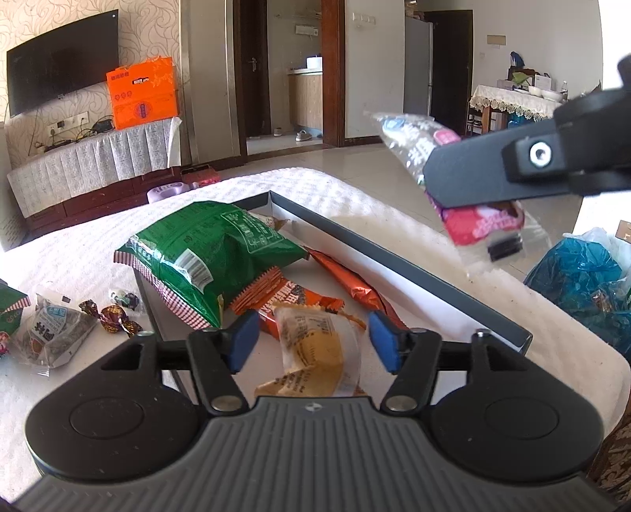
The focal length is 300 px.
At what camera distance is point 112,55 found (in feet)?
4.32

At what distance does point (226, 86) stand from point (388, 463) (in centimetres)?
237.0

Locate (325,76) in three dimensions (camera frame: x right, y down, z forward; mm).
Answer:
(97, -1634, 2493)

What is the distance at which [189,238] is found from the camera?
194 mm

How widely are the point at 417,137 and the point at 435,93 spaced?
467.5cm

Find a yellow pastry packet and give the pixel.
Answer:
(316,351)

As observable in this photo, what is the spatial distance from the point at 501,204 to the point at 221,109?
2.32 m

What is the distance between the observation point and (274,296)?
206mm

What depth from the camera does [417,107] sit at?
3.06m

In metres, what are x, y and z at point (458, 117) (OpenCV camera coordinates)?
(2.131, -1.935, 3.709)

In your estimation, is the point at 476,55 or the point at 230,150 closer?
the point at 230,150

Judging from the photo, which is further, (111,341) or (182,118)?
(182,118)

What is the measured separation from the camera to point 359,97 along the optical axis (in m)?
2.59

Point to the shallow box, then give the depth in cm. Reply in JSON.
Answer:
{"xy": [421, 278], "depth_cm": 20.8}

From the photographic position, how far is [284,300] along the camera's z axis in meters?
0.20

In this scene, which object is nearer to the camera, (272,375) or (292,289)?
(272,375)

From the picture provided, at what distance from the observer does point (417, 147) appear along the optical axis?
9.7 centimetres

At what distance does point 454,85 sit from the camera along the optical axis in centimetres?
355.1

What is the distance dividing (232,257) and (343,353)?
0.367 feet
